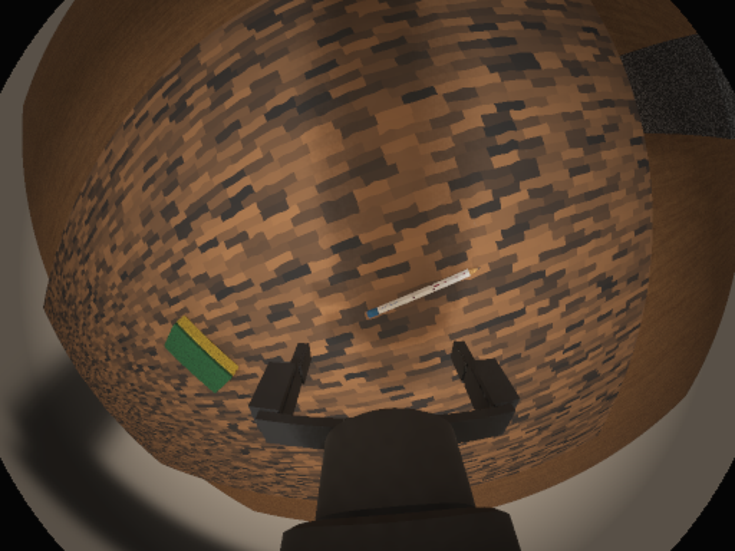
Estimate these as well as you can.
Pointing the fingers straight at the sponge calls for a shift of 24.9 cm to the left and 11.0 cm down.
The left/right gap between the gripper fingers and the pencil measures 4.6 cm to the right.
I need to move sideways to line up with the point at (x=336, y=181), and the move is 3.8 cm to the left.
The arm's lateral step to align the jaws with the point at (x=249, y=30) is 13.7 cm to the left.
